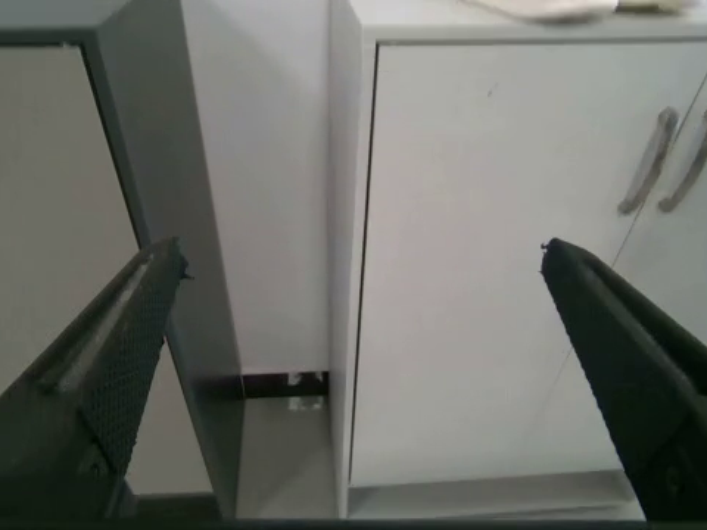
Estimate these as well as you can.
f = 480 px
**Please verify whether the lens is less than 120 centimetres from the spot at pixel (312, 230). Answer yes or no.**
yes

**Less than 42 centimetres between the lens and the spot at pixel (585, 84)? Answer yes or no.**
yes

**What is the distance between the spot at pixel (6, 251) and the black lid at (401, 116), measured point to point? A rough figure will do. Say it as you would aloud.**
no black lid in view

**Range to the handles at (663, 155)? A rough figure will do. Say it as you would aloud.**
thirty-two centimetres

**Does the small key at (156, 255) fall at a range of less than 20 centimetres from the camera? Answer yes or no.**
no small key in view

